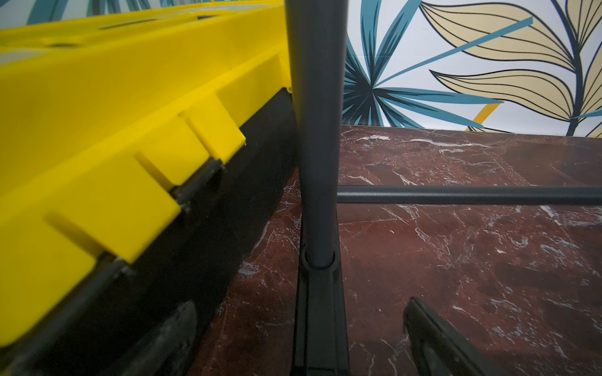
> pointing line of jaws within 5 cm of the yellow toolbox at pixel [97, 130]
nope
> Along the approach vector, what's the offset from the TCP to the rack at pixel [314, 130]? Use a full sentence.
The rack at pixel [314, 130] lies ahead of the gripper tips, along the gripper axis, by 3 cm.
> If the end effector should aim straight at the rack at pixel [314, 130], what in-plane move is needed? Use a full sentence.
Before approaching the rack at pixel [314, 130], the arm must first move 1 cm right and 7 cm up.
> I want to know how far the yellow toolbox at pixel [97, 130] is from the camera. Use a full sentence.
The distance from the camera to the yellow toolbox at pixel [97, 130] is 7 cm.
